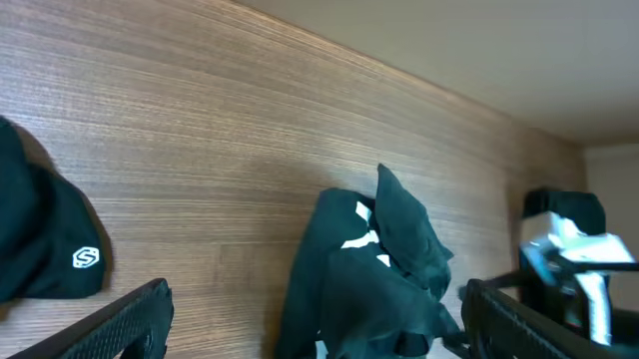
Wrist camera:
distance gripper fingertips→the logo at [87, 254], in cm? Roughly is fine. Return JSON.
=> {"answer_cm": 25}
